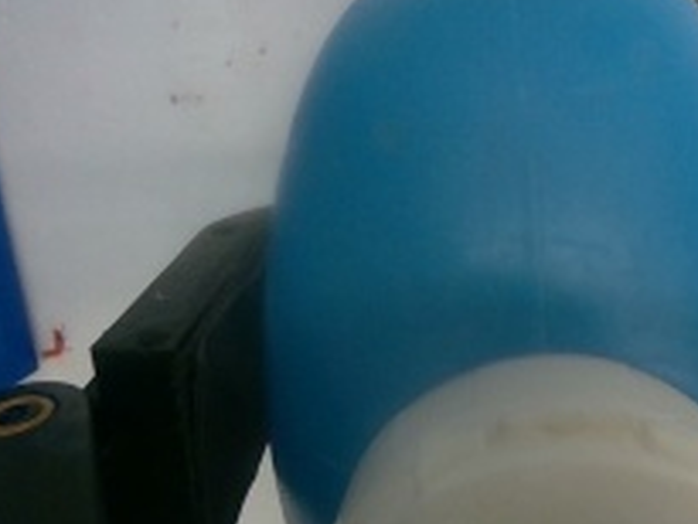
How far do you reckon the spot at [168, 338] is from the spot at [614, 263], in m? Approximately 0.044m
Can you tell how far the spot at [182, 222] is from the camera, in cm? Approximately 24.3cm
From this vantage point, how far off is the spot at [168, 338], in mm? Approximately 76mm
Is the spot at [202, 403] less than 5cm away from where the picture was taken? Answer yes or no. No
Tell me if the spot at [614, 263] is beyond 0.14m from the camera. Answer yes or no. No
